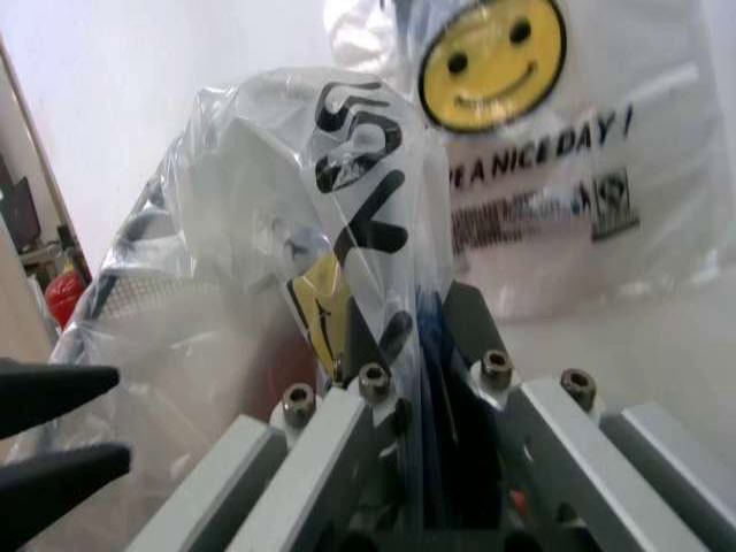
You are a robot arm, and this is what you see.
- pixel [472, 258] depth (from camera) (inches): 15
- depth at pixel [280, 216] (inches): 6
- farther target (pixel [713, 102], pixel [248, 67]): pixel [248, 67]
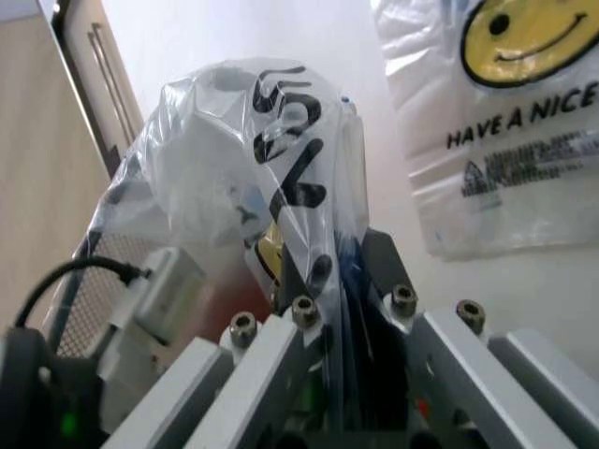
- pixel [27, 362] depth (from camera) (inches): 5
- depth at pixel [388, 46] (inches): 15
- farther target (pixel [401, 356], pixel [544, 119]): pixel [544, 119]
